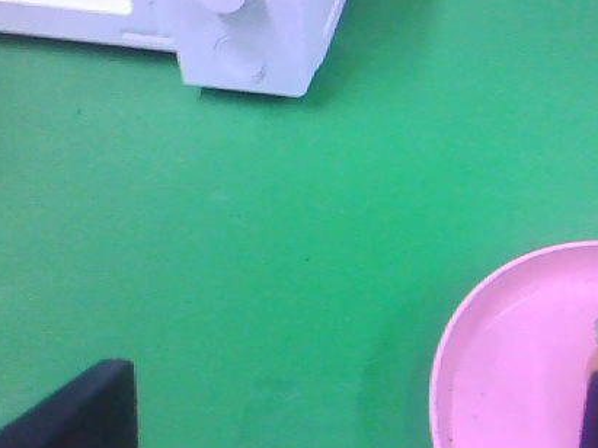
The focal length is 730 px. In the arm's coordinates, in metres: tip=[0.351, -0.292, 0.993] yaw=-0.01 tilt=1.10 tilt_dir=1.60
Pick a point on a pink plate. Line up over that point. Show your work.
Pink plate: pixel (514, 413)
Where the gripper would land: below the image
Gap right in the image ≈ 0.065 m
Gap up in the image ≈ 0.119 m
Image right, in the arm's axes = (cos(yaw), sin(yaw)) = (cos(-0.01), sin(-0.01)) = (1.000, -0.010)
Image up, in the arm's axes = (-sin(yaw), cos(yaw)) = (0.010, 1.000)
Move = gap right × image right + gap up × image up = 0.065 × (1.000, -0.010) + 0.119 × (0.010, 1.000) = (0.066, 0.118) m
Goal = tip + move = (0.351, -0.292) + (0.066, 0.118) = (0.417, -0.174) m
Distance to move = √(0.066² + 0.118²) = 0.135 m
Already lined up (within 0.02 m)? 0.135 ≥ 0.02, so no
